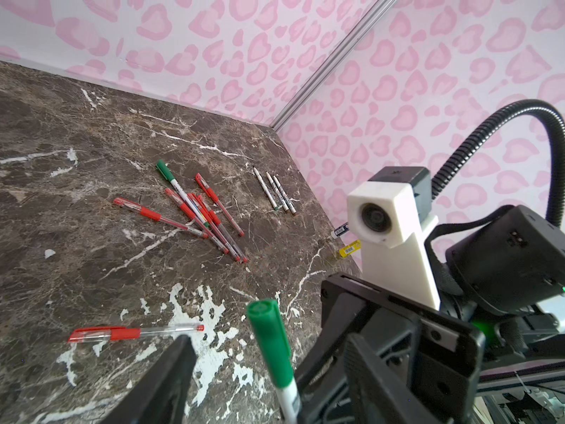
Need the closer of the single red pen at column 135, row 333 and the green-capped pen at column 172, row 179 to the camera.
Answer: single red pen
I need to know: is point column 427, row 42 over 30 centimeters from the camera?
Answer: yes
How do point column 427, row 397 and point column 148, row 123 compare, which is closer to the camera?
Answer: point column 427, row 397
